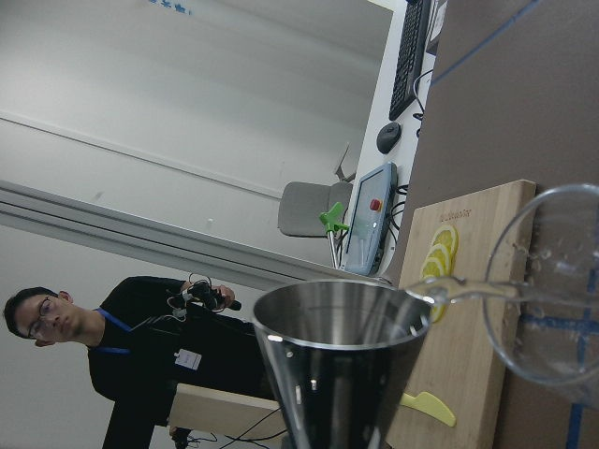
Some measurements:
From where the picture was taken, the person at pixel 150,354 is about 1.20 metres away.
From where the picture was taken, the point at 329,93 is about 2.82 metres away.
From where the picture was taken, the point at 217,367 is about 1.62 metres away.
From where the picture was taken, the point at 62,326 is about 1.62 metres away.
From where the picture was taken, the point at 11,320 is about 1.60 metres away.
From where the picture was taken, the point at 367,207 is about 1.18 metres away.
